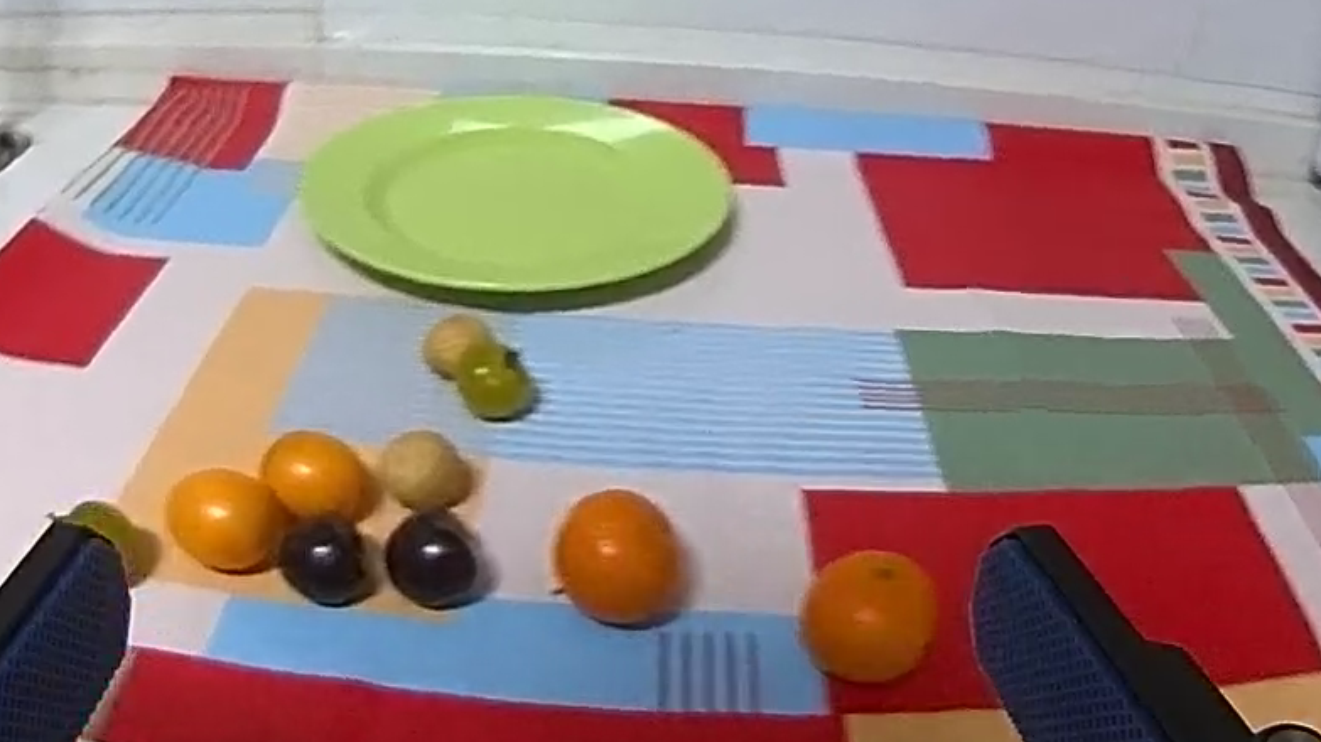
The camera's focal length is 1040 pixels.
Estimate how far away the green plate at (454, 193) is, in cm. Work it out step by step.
Actual size ≈ 21.7 cm
Edge pixels: (302, 195), (731, 195)
Size in the image = 731 − 302 = 429 px
Distance from the camera = focal length × actual size / size in the image = 1040 × 21.7 / 429 = 52.6 cm
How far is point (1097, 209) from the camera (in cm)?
55.3
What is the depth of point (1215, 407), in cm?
39.0
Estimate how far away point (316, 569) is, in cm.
29.5
